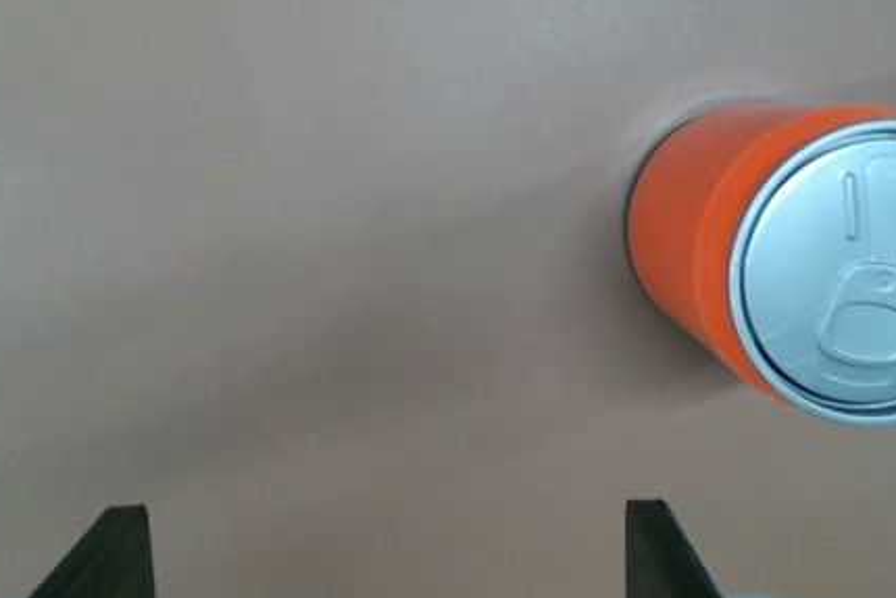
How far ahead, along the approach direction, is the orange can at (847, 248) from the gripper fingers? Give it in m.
0.267 metres
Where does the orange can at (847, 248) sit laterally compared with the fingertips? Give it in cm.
right: 23.0 centimetres
